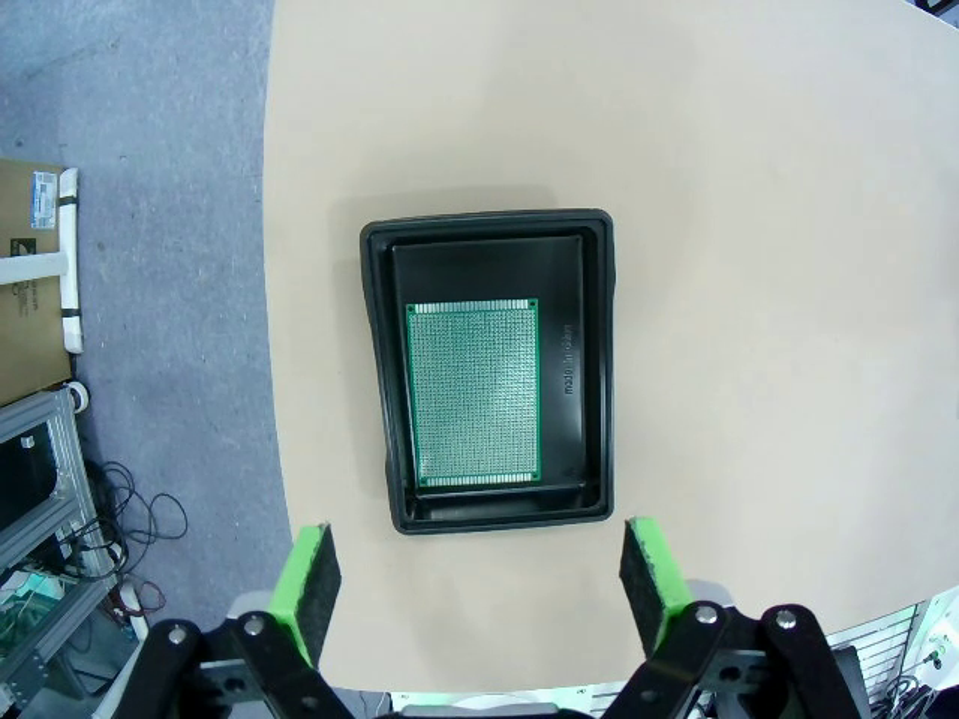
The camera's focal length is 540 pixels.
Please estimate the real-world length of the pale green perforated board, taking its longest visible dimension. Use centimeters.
12 cm

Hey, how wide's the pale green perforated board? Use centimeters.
8 cm

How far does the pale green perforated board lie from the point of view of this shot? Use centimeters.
33 cm

